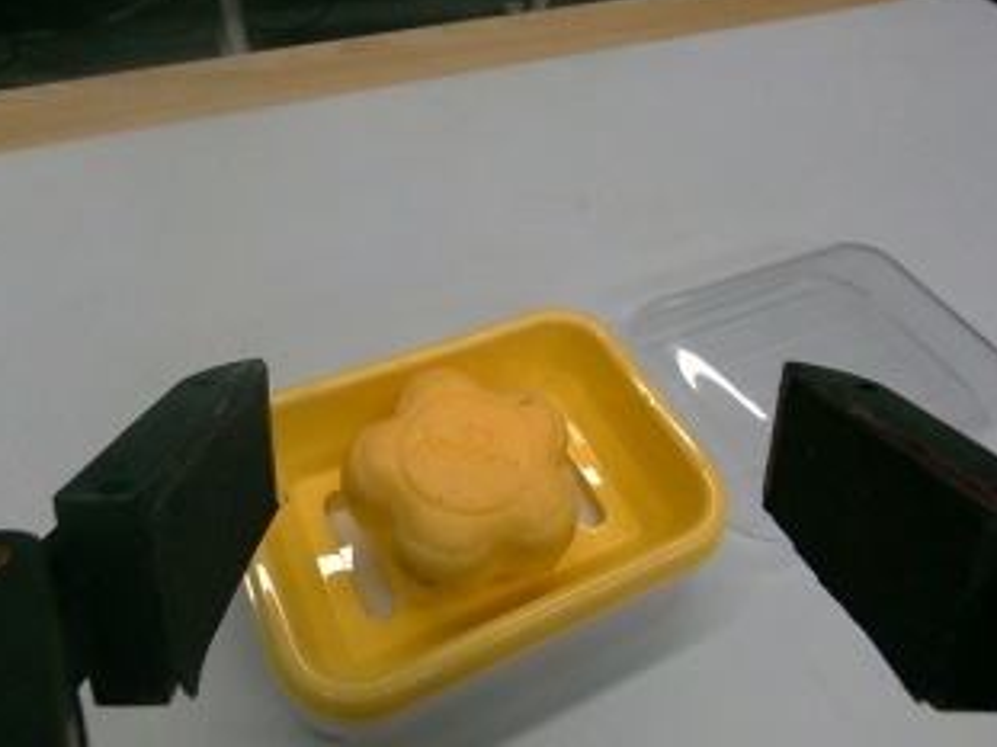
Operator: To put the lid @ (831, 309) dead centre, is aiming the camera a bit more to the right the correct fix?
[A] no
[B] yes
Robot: B
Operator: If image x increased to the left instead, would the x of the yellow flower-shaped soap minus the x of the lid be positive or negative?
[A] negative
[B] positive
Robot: B
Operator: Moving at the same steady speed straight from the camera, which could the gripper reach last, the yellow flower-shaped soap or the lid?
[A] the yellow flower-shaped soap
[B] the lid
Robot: B
